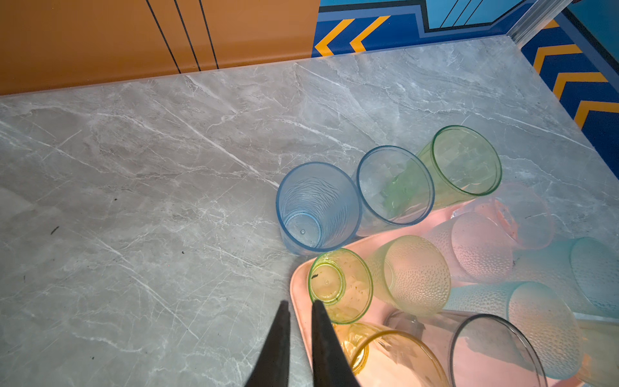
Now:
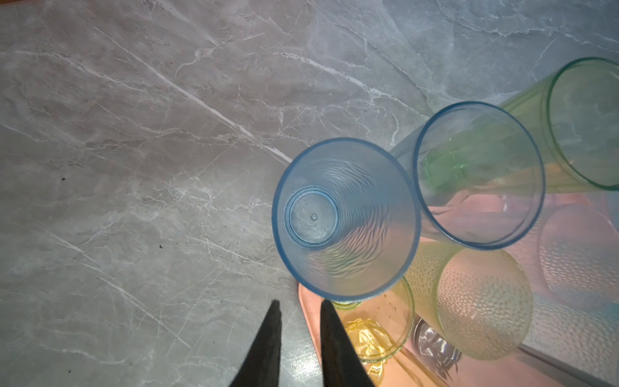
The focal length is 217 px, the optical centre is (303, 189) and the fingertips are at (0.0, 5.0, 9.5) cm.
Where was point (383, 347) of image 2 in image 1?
[354, 322]
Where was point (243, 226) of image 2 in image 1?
[248, 238]
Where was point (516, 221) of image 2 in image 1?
[422, 212]
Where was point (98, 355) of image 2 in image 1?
[120, 343]
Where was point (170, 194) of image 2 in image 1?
[194, 212]
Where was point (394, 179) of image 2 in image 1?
[348, 188]
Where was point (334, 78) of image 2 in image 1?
[318, 136]
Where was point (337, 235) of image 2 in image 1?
[320, 245]
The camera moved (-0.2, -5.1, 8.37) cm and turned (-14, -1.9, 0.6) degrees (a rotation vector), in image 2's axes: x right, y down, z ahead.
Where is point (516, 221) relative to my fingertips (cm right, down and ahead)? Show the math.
Match in image 1: (422, 212)
Lens distortion: small
Without the rotation = (422, 212) rotated by (14, 1.9, -0.6) degrees = (432, 157)
Parallax in x = 432 - 516 = -84 px
Pixels from centre = 432 - 303 = 129 px
Depth = (focal length * move right - pixels from centre * move ahead) / parallax = (217 * (-0.2) - 129 * 8.37) / (-84) = (-43.4 - 1079.73) / (-84) = -1123.13 / (-84) = 13.4 cm
Right of the camera: about 13.2 cm
Down from the camera: about 1.8 cm
Offset = (right, down, depth) - fingertips = (13.2, 1.8, 13.4) - (0.0, 5.0, 9.5) = (13.2, -3.2, 3.9) cm
Between the fingers? no
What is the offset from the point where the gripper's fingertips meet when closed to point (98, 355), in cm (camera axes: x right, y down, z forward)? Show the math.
Match in image 1: (120, 343)
Lens distortion: small
Without the rotation = (120, 343) rotated by (14, 1.9, -0.6) degrees = (154, 273)
Parallax in y = 273 - 355 = -82 px
Pixels from centre = 273 - 189 = 84 px
Depth = (focal length * move down - pixels from centre * move ahead) / parallax = (217 * (-5.1) - 84 * 8.37) / (-82) = (-1106.7 - 703.08) / (-82) = -1809.78 / (-82) = 22.1 cm
Right of the camera: about -20.8 cm
Down from the camera: about 15.8 cm
Offset = (right, down, depth) - fingertips = (-20.8, 15.8, 22.1) - (0.0, 5.0, 9.5) = (-20.8, 10.8, 12.6) cm
Between the fingers? no
